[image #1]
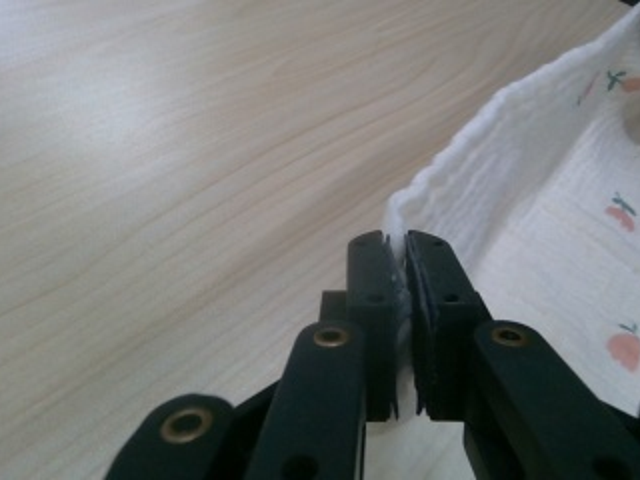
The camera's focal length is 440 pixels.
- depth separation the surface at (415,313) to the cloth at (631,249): 12.3 cm
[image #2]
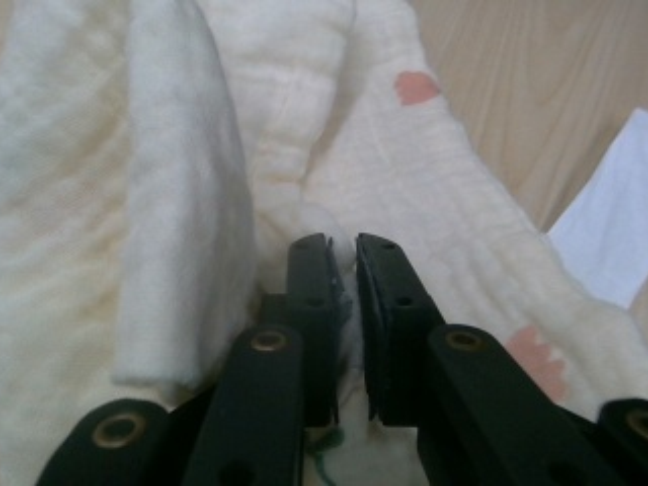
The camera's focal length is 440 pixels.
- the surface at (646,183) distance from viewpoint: 15.5 cm
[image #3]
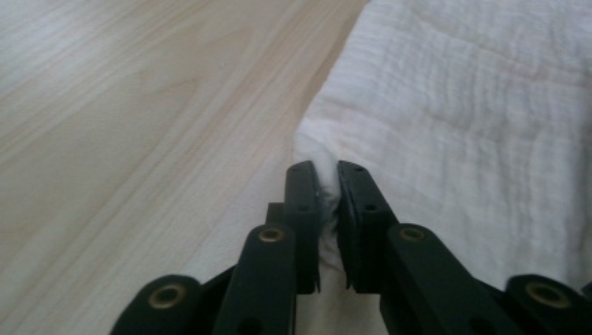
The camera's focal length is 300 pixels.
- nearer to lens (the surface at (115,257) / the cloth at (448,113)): the surface at (115,257)
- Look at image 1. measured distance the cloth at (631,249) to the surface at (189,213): 21.9 cm
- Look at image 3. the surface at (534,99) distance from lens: 14.2 cm
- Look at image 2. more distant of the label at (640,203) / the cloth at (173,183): the label
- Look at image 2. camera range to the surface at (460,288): 10.4 cm
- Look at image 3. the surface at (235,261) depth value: 10.3 cm
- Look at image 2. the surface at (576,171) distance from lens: 15.4 cm
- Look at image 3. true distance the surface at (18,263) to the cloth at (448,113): 16.2 cm
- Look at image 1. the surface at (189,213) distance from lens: 19.5 cm
